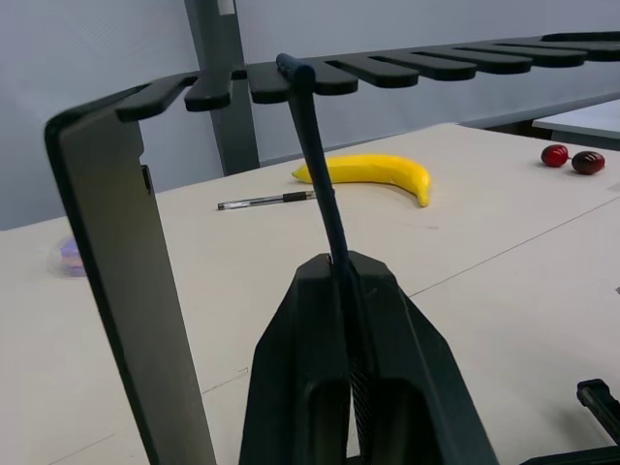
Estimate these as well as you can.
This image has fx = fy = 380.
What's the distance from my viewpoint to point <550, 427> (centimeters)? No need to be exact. About 19 centimeters.
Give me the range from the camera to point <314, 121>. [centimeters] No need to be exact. About 7 centimeters.
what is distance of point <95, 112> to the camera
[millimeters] About 67 millimeters.
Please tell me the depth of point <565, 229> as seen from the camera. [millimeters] About 383 millimeters.
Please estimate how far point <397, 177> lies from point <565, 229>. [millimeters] About 203 millimeters.
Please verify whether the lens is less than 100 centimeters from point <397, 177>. Yes.
